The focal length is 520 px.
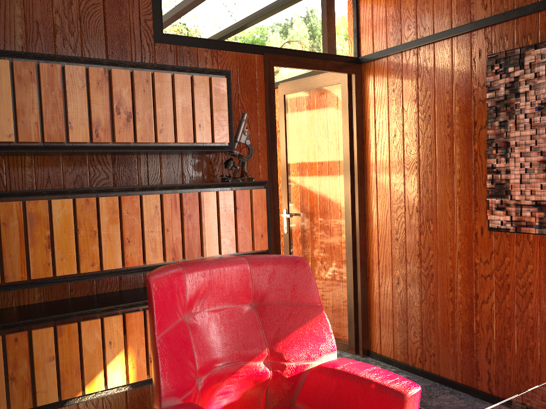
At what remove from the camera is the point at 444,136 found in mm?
2895

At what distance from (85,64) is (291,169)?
194 centimetres

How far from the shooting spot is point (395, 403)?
1.35 meters

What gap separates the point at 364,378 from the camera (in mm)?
1453

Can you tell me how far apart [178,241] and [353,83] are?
1670mm

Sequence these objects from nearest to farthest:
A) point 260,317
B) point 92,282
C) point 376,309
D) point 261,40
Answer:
point 260,317
point 92,282
point 261,40
point 376,309

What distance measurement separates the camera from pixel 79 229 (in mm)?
2157

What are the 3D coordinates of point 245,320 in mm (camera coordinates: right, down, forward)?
(-90, 382, 1722)

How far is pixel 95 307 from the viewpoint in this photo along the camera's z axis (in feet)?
7.33

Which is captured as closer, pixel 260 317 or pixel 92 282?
pixel 260 317

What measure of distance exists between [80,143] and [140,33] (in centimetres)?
75

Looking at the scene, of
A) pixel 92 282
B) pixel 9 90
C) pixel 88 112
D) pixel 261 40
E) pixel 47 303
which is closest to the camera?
pixel 9 90

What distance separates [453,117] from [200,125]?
1378 mm

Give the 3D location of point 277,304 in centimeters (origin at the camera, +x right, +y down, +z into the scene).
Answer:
(2, 33, 173)

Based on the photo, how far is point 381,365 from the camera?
3.33 metres

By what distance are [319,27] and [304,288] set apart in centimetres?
207

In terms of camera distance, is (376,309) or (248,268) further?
(376,309)

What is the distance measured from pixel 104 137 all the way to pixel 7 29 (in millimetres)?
658

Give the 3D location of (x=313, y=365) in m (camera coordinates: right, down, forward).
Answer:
(0.13, 0.51, 1.66)

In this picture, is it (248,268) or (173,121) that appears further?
(173,121)

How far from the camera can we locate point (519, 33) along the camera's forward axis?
250 cm

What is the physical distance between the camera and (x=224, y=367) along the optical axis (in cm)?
165

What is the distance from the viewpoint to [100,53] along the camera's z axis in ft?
8.21
